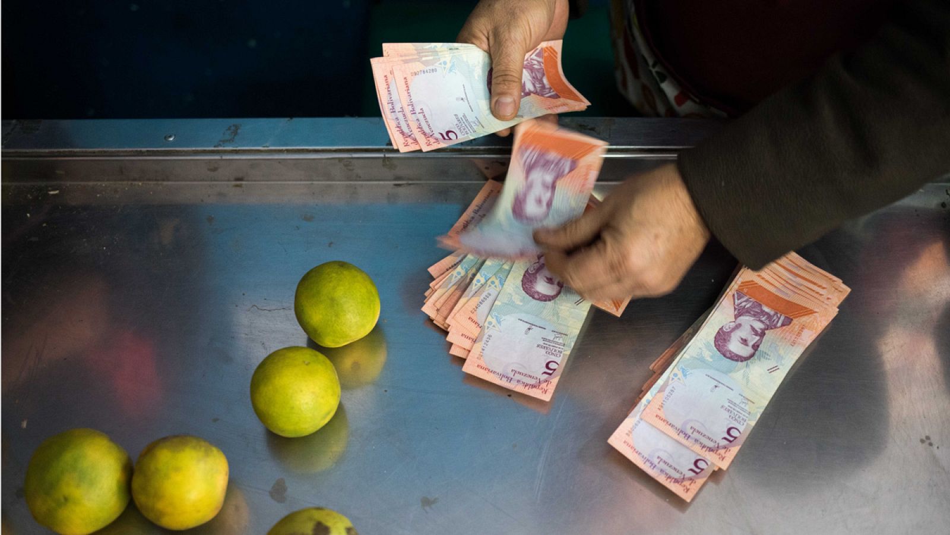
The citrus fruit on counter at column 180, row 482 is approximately 6.3 centimeters in width.
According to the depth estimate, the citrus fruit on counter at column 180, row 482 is 58.2 centimeters from the camera.
